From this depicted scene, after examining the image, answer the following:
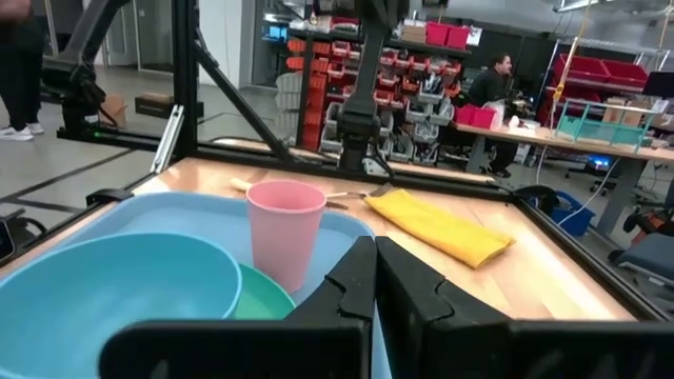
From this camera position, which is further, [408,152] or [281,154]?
[408,152]

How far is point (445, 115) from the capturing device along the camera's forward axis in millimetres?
2072

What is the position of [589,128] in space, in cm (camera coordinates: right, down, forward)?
(168.2, -41.8, 226.3)

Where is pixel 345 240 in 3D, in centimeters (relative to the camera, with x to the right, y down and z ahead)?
(1.0, 7.1, 49.1)

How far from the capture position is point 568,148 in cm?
217.9

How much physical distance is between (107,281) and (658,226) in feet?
8.964

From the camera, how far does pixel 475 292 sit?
0.428 metres

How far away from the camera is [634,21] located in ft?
12.459

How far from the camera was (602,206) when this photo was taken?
291.3 centimetres

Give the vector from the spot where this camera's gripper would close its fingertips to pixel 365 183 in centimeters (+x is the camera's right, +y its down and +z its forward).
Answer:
(4.7, -3.4, 62.0)

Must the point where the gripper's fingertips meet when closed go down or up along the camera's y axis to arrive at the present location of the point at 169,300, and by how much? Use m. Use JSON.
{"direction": "down", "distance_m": 0.075}

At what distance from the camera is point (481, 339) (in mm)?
39

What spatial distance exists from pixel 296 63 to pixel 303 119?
1.271ft

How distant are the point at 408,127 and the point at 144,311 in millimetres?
2096

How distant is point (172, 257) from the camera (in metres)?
0.286

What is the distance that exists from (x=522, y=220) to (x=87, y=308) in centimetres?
68.9

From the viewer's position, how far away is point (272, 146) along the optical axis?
727 mm

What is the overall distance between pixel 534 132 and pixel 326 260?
7.572ft

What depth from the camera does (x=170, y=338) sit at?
34 mm

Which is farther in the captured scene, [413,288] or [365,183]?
[365,183]

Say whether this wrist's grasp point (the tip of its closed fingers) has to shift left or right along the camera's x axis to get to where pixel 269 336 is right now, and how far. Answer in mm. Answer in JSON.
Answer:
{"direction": "left", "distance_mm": 18}

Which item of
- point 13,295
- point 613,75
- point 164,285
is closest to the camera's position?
point 13,295

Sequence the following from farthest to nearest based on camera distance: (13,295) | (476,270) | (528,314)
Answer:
(476,270)
(528,314)
(13,295)

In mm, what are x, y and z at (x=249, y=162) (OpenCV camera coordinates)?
(-191, -60, 723)

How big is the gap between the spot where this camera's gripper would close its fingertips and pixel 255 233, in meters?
0.243

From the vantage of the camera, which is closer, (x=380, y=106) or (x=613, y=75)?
(x=380, y=106)

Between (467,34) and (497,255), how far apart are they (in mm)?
1876
